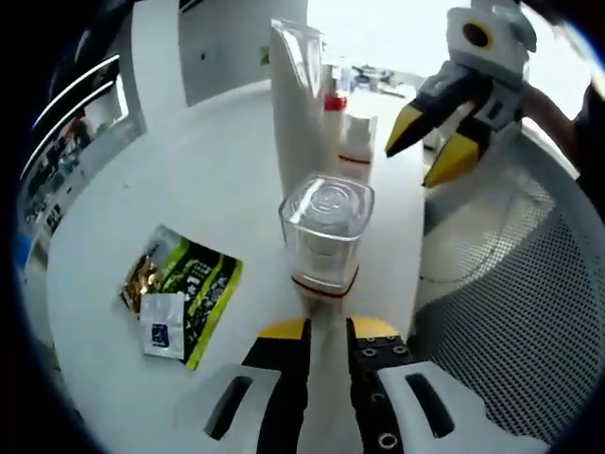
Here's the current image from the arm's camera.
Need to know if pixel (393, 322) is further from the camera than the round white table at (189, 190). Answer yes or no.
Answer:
no
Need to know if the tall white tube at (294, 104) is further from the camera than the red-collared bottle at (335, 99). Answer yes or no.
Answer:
no
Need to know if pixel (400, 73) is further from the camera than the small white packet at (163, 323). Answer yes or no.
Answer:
yes
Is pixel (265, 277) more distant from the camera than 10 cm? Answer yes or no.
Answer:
yes
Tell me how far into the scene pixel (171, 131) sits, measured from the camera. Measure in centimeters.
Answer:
~48.8 cm
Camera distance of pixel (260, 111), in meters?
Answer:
~0.505 m
